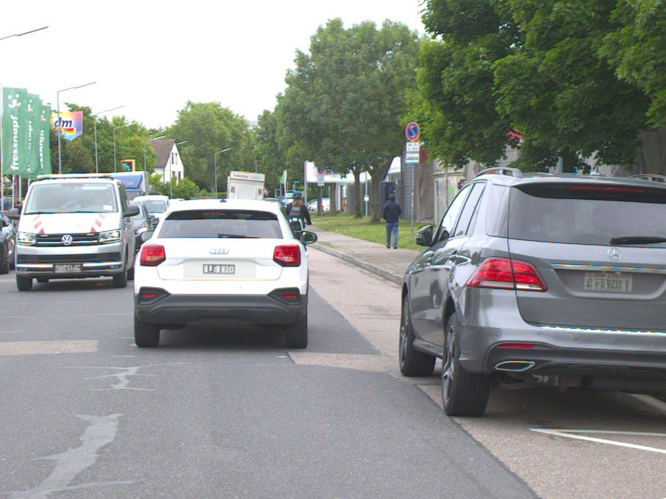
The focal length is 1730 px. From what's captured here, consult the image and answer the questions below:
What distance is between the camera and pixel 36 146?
259ft

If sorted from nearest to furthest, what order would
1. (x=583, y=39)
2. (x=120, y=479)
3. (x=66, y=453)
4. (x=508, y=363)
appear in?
(x=120, y=479) → (x=66, y=453) → (x=508, y=363) → (x=583, y=39)

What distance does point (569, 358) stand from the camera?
448 inches

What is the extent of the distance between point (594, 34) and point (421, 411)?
2310 cm

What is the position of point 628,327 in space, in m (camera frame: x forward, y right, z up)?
(11.47, 1.95, -0.51)

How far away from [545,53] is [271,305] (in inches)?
986

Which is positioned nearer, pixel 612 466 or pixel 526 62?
pixel 612 466

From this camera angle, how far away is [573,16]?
3244 cm

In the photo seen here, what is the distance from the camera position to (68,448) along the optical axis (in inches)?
414

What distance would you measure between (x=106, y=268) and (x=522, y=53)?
15.6 m

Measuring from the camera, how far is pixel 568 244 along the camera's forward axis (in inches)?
453

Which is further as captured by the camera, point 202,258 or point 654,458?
point 202,258

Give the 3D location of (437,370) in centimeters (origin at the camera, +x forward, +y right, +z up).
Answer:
(1500, 91, -104)

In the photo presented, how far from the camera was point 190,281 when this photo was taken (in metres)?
16.7

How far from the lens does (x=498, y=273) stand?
1175 centimetres

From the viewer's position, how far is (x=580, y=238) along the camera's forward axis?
37.5ft

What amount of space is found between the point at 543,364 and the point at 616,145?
2355 cm

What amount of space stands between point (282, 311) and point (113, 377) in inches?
102

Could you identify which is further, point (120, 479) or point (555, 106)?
point (555, 106)

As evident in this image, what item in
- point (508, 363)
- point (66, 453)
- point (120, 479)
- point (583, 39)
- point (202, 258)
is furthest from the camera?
point (583, 39)

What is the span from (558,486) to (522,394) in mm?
2735

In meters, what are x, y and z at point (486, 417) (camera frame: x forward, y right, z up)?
(12.03, 1.06, -1.15)

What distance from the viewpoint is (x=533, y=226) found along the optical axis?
11400 mm
